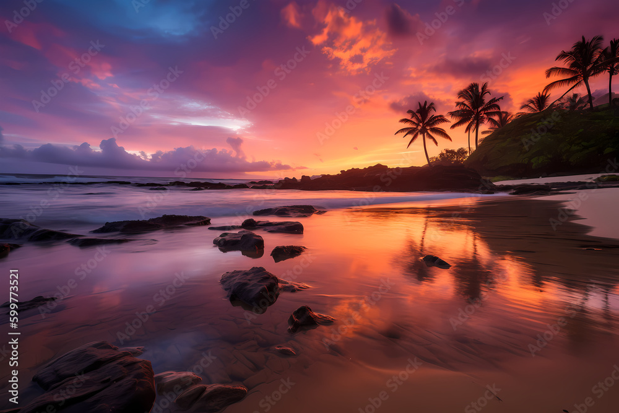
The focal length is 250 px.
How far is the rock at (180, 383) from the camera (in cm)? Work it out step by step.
Endpoints: (155, 383), (201, 379)
True size ≈ 26.6 cm
Size in the image = sqrt((201 - 155)^2 + (383 - 379)^2) = 46 px
Distance from the camera = focal length * true size / size in the image = 250 * 26.6 / 46 = 144.6 cm
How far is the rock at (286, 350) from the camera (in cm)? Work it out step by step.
Endpoints: (275, 348), (295, 353)
True size ≈ 14.8 cm
Size in the image = sqrt((295 - 275)^2 + (353 - 348)^2) = 21 px
Distance from the camera = focal length * true size / size in the image = 250 * 14.8 / 21 = 176.2 cm
